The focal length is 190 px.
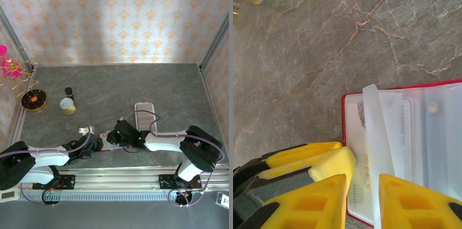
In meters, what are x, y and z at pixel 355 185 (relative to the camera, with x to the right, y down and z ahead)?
(0.006, 0.056, 0.147)

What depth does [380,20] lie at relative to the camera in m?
0.13

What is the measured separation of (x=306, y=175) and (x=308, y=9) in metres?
0.17

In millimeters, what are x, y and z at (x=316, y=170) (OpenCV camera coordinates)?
(-18, 34, 113)

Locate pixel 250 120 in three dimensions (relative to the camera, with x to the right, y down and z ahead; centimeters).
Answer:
(-16.4, 0.9, 33.2)

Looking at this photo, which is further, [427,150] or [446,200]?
[427,150]

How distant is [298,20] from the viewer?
20.9cm

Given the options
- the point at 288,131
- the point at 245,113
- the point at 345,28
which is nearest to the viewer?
the point at 345,28

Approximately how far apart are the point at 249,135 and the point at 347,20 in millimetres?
279

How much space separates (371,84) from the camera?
141mm

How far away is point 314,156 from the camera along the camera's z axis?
0.14 metres

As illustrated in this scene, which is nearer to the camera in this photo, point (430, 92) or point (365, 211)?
point (430, 92)

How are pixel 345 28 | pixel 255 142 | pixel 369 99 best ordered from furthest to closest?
pixel 255 142 → pixel 345 28 → pixel 369 99

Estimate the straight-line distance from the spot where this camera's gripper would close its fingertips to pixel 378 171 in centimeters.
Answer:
2.8

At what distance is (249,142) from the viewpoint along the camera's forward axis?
345 mm

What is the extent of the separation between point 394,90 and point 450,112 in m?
0.04

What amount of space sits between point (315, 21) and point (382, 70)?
0.319 ft

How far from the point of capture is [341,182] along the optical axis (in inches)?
3.19

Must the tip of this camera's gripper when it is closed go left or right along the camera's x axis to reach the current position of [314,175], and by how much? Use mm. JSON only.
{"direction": "left", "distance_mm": 27}

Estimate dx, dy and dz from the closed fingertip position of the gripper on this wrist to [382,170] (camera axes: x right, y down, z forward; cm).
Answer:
(1.4, 0.2, 2.4)

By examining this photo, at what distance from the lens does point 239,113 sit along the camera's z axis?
1.222 ft

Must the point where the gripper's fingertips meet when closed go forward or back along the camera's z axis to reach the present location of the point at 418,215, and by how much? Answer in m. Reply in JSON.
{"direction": "back", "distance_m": 0.036}

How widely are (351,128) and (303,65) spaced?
3.93 inches

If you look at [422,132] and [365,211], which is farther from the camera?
[365,211]

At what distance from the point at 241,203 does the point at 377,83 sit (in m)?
0.11

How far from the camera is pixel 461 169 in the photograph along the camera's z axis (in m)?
0.09

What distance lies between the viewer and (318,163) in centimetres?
12.2
